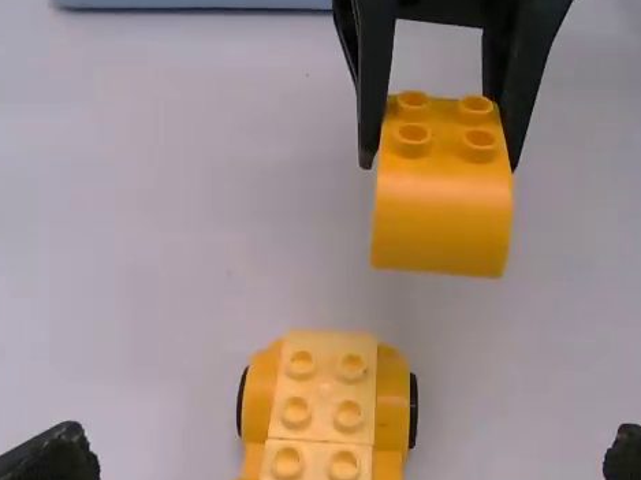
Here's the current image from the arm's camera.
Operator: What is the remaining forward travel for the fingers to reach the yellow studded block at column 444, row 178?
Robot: Approximately 4.7 centimeters.
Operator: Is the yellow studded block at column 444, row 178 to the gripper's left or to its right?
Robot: For the yellow studded block at column 444, row 178, it's right.
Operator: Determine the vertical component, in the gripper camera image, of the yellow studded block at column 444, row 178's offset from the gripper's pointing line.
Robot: 3.6 centimeters up.
